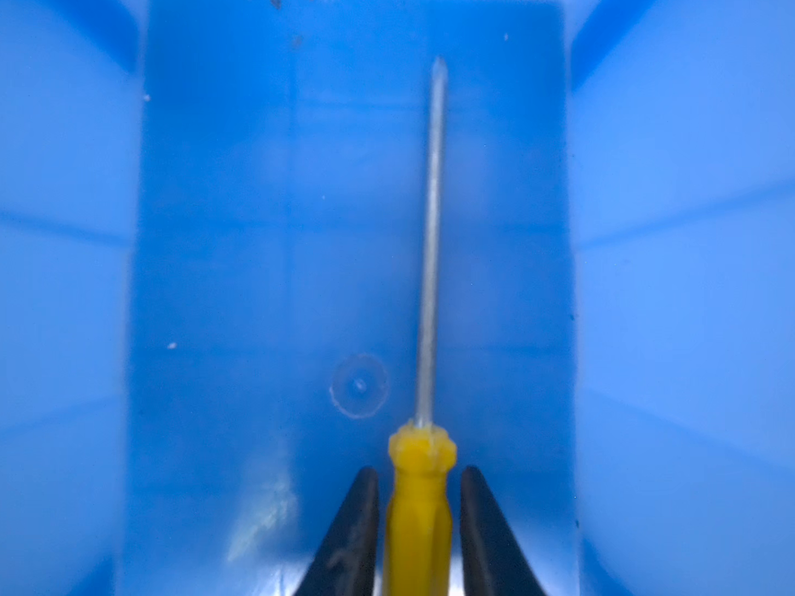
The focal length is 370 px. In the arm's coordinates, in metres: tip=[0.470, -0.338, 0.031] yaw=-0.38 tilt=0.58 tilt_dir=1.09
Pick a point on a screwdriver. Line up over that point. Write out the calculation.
Screwdriver: pixel (420, 485)
Spot straight below the gripper: (418, 484)
Error right in the image: about 0.000 m
Error up in the image: about 0.002 m
Image right, in the arm's axes = (cos(yaw), sin(yaw)) = (cos(-0.38), sin(-0.38)) = (0.929, -0.371)
Image up, in the arm's axes = (-sin(yaw), cos(yaw)) = (0.371, 0.929)
Move = error right * image right + error up * image up = 0.000 * (0.929, -0.371) + 0.002 * (0.371, 0.929) = (0.001, 0.002) m
Goal = tip + move = (0.470, -0.338) + (0.001, 0.002) = (0.471, -0.336) m
Distance to move = sqrt(0.001^2 + 0.002^2) = 0.002 m
Already lined up (within 0.02 m)? 0.002 < 0.02, so yes
